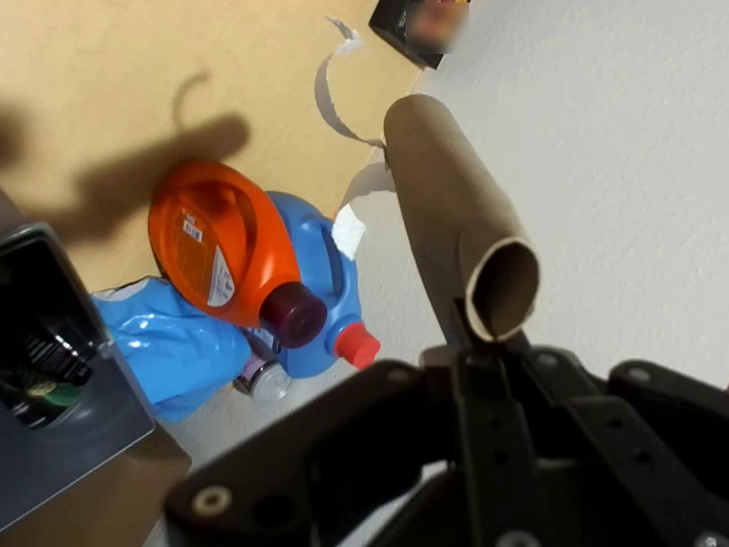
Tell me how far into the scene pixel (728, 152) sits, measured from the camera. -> around 0.715 metres
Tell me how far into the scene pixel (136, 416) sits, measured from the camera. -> around 0.476 metres
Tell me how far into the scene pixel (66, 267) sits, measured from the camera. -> around 0.356 metres
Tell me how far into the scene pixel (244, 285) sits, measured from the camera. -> around 0.685 metres
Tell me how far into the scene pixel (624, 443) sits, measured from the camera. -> around 0.091 metres
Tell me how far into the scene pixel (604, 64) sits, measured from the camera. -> around 0.824 metres
